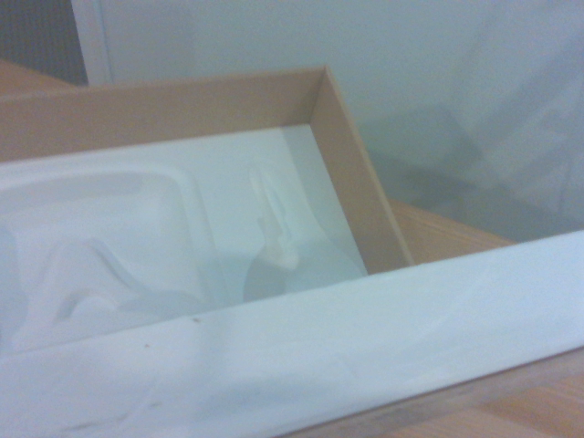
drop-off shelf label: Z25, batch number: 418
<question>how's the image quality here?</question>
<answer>blurry and a bit washed out</answer>
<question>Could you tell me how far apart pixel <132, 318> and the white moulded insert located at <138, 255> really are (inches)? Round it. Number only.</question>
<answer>2</answer>
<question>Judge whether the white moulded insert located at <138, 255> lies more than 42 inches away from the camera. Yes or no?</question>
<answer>No</answer>
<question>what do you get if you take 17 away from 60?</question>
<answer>43</answer>
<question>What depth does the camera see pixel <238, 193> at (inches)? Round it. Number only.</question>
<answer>20</answer>
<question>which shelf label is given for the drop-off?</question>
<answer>the drop-off shelf label is Z25.</answer>
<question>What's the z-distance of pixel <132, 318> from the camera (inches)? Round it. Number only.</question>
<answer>17</answer>
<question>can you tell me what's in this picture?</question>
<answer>an open cardboard box with a white moulded insert inside, sitting on a wooden surface in front of a pale wall.</answer>
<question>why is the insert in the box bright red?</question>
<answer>it isn't red, it's white</answer>
